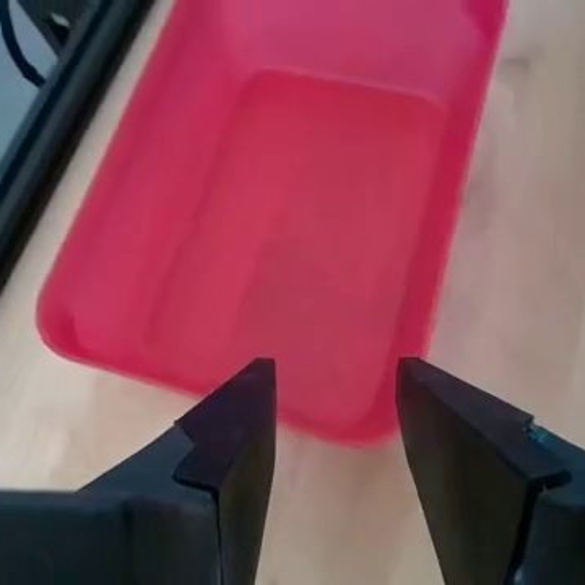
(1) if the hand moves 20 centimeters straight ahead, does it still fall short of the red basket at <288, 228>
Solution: No.
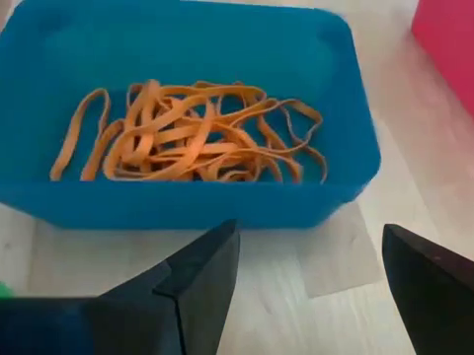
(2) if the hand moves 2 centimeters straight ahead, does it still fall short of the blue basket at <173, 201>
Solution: Yes.
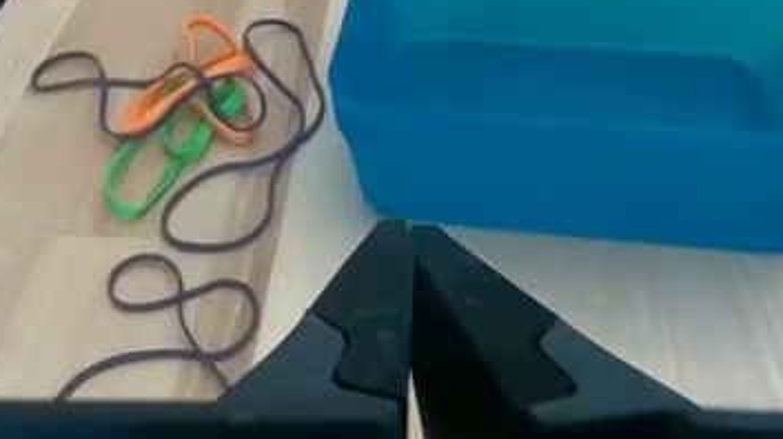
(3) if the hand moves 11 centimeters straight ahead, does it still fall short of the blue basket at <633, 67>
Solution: Yes.
